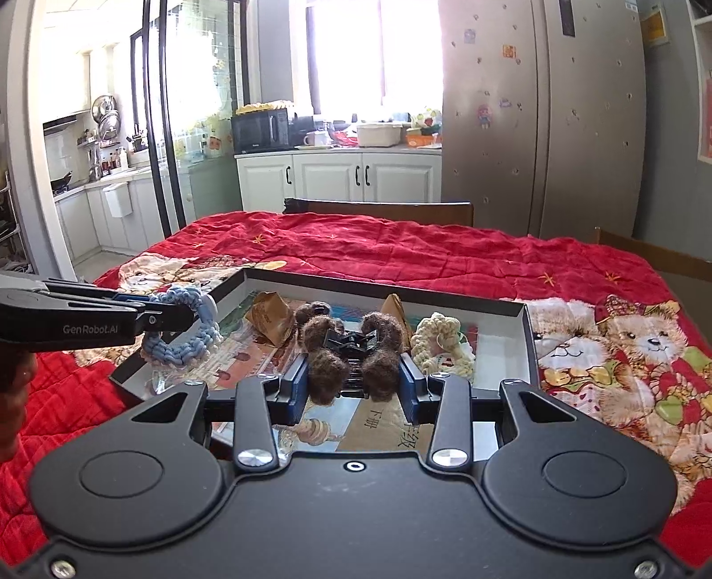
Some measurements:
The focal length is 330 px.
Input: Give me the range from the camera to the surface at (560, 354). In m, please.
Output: I'd estimate 0.271 m.
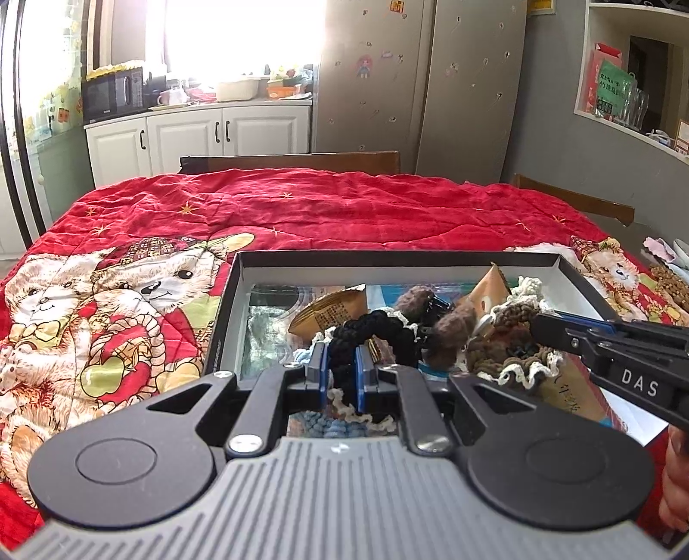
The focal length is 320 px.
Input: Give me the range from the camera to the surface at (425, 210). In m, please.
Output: I'd estimate 0.428 m.
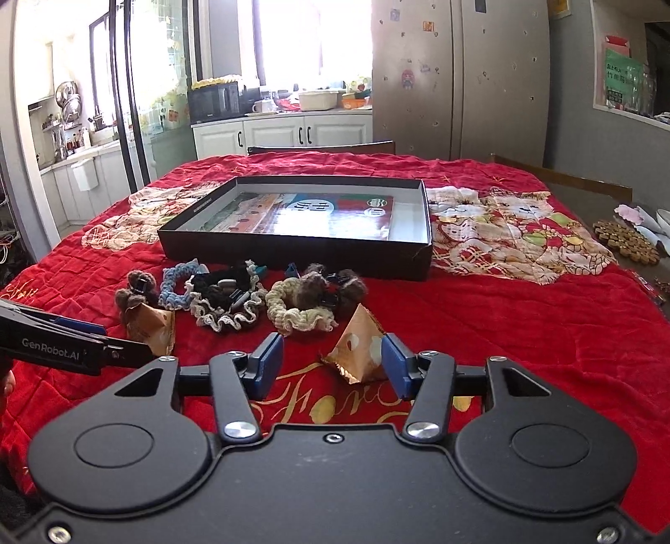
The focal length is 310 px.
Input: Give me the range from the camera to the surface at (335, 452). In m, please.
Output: I'd estimate 0.050 m.
